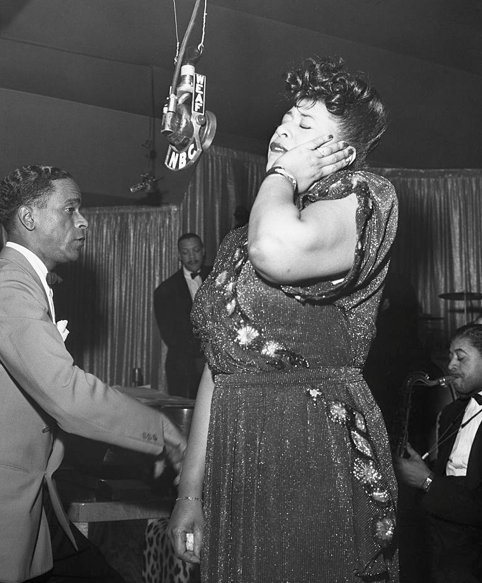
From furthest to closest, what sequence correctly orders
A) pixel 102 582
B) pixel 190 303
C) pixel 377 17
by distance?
pixel 190 303 → pixel 377 17 → pixel 102 582

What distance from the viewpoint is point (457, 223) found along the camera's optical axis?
29.9ft

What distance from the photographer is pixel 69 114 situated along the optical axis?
22.7 feet

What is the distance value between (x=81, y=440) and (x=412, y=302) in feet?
22.2

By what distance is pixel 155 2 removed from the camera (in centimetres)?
518

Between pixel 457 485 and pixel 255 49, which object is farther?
pixel 255 49

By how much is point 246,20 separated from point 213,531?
5118mm

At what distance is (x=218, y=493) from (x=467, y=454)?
8.13 feet

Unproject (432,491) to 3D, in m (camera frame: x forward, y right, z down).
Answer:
(2.99, 0.82, 0.86)

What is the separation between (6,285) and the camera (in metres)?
1.76

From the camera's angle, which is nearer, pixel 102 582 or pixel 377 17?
pixel 102 582

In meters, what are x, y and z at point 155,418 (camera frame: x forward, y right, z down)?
(1.76, -0.22, 0.32)

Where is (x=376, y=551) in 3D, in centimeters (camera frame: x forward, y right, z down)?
(108, 21, 41)

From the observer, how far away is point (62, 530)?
1.92m

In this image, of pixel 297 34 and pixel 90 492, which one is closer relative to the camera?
pixel 90 492

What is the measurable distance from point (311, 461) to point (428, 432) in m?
5.33

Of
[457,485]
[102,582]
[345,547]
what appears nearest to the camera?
[345,547]

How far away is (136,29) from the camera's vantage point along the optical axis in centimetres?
557

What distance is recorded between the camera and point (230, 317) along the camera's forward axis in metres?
1.17

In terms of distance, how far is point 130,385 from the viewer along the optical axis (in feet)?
24.8

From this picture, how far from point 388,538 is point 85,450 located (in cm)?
158

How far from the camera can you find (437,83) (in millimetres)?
6814

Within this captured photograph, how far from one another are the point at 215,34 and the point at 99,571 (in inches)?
186
